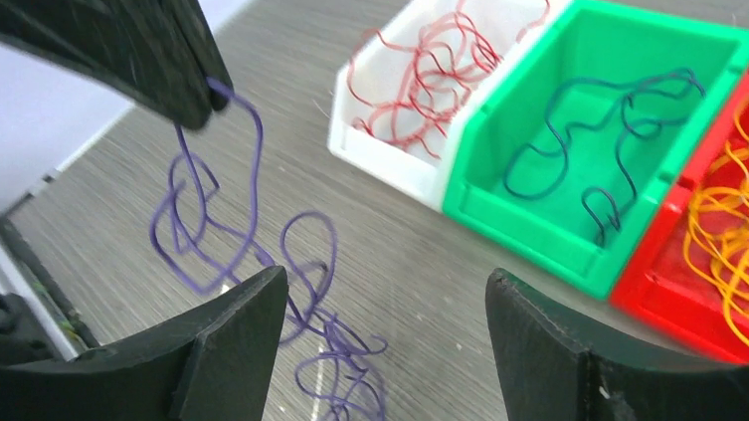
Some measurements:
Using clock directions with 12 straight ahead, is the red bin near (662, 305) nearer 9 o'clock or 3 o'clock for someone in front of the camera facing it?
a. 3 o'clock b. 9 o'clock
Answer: b.
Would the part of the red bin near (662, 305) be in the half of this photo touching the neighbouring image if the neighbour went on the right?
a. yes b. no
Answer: a.
